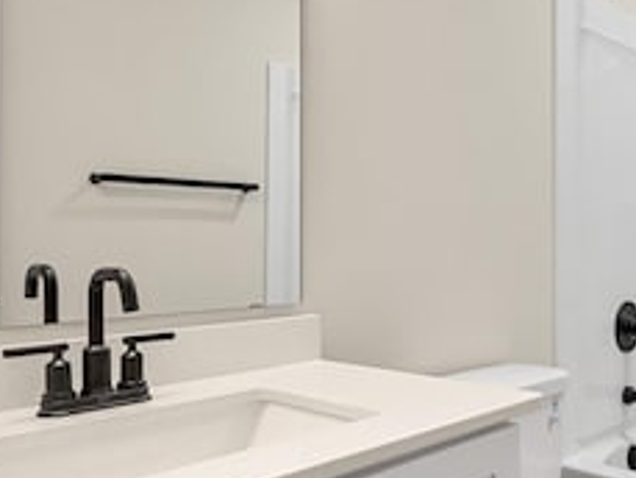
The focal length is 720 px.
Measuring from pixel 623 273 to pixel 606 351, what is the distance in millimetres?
283

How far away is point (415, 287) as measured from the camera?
1.73 metres

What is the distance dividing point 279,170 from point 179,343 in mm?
390

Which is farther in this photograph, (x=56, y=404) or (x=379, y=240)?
(x=379, y=240)

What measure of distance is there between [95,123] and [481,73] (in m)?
1.03

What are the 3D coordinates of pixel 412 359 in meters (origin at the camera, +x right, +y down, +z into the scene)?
(0.24, 0.29, 1.72)

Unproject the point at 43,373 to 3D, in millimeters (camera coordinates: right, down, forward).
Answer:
(-396, 206, 1210)

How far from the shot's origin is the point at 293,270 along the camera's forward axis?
150 centimetres

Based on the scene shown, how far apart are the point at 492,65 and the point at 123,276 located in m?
1.20

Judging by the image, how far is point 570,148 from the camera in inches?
83.0

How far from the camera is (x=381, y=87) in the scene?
5.48 feet

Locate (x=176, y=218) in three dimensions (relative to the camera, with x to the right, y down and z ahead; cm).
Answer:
(-23, -4, 138)

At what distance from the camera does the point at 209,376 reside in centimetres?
136

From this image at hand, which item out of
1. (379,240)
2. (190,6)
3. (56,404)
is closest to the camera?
(56,404)

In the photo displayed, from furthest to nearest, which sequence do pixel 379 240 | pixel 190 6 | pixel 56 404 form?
pixel 379 240
pixel 190 6
pixel 56 404

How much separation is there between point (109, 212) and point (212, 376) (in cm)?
34

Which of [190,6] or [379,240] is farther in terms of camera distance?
[379,240]

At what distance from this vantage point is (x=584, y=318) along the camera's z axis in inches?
84.4

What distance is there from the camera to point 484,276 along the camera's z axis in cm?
189

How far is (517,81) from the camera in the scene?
1.99 meters

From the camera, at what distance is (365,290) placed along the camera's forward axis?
1629mm

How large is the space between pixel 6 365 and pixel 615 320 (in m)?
1.80
